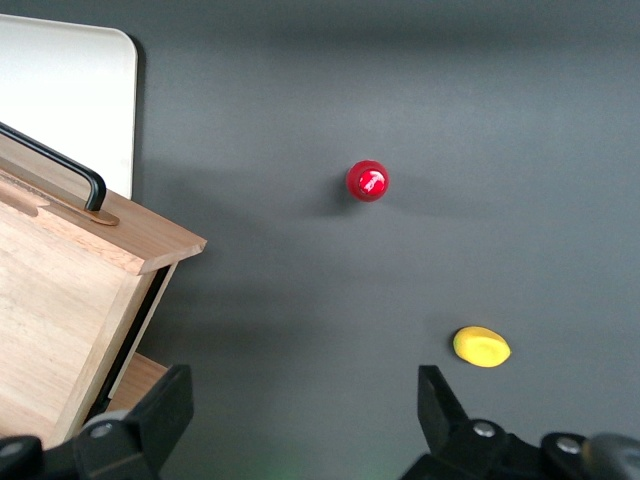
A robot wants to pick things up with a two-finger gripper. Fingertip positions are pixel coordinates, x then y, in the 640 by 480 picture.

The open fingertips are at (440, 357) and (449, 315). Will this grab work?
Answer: No

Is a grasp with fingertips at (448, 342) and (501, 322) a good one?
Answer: No

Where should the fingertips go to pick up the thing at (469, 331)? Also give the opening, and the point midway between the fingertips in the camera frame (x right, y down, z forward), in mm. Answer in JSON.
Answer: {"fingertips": [[473, 366], [483, 321]], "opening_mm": 78, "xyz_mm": [248, 167, 618]}

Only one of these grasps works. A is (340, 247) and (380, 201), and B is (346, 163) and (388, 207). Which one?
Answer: B

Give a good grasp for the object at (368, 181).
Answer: [[359, 208], [374, 158]]

